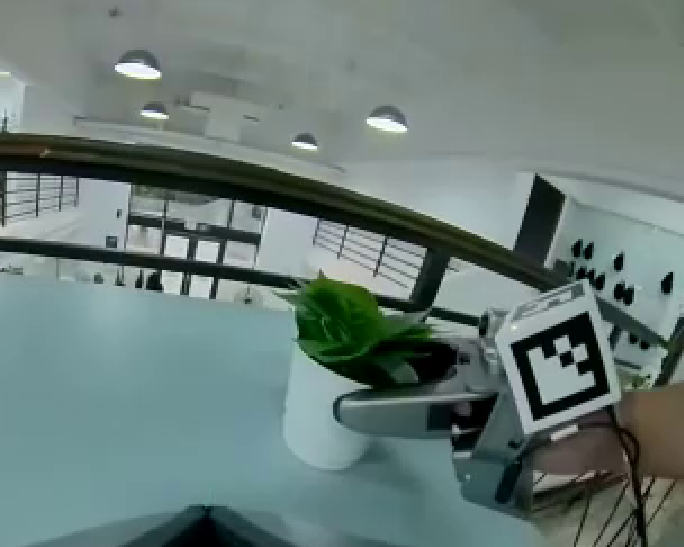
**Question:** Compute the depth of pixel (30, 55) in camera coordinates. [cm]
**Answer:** ~272.7 centimeters.

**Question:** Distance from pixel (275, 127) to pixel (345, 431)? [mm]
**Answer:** ~7781 millimeters.

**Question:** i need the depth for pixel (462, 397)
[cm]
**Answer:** ~23.3 centimeters.

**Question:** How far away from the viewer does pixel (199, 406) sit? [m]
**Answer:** ~0.286 meters.

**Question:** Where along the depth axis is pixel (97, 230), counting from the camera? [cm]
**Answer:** ~643.8 centimeters.

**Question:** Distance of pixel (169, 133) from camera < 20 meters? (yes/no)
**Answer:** Yes.

